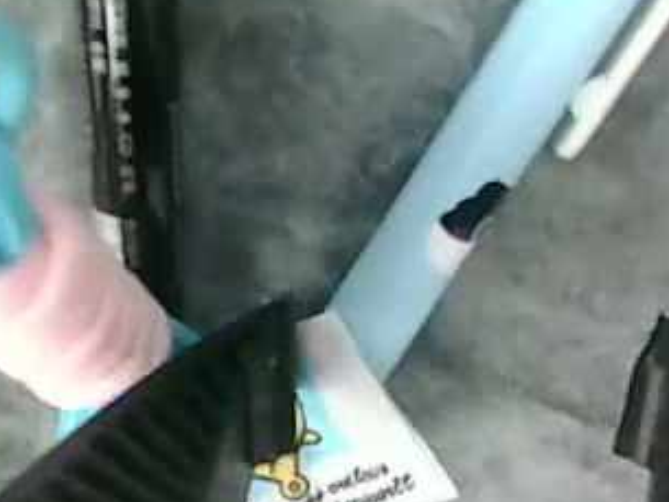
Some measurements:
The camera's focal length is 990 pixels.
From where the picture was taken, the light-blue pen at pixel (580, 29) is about 11 centimetres away.
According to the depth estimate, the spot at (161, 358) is 12 centimetres from the camera.
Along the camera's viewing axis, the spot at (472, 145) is 11 centimetres out.
